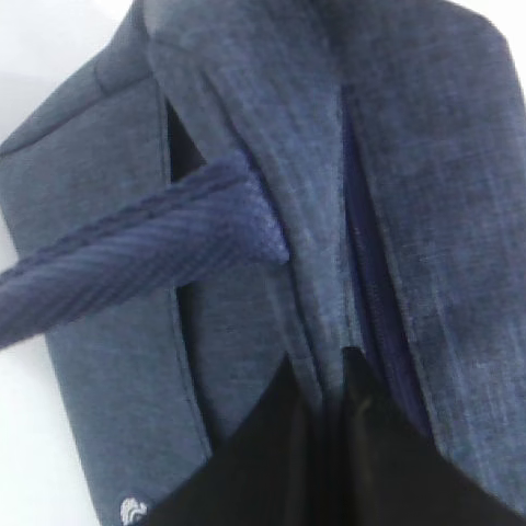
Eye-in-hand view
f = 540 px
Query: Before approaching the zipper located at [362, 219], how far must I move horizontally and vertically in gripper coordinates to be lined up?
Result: 0.8 centimeters right; 4.0 centimeters up
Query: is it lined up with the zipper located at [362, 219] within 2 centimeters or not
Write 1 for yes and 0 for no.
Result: 0
